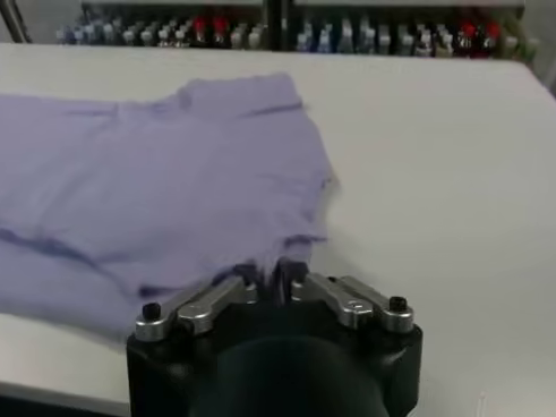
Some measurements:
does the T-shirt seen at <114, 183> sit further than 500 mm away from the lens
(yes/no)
No.
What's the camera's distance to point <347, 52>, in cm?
140.5 cm.
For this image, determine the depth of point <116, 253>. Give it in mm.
316 mm.
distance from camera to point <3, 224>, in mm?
345 mm.
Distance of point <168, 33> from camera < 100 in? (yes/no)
Yes.
